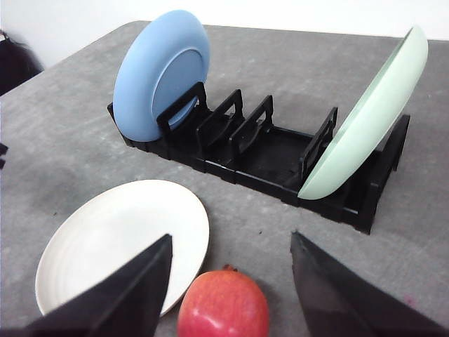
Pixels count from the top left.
closer to viewer the blue plate at (x=165, y=60) vs the pomegranate at (x=223, y=305):
pomegranate
the blue plate at (x=165, y=60) real-world length (centimetres):
17.6
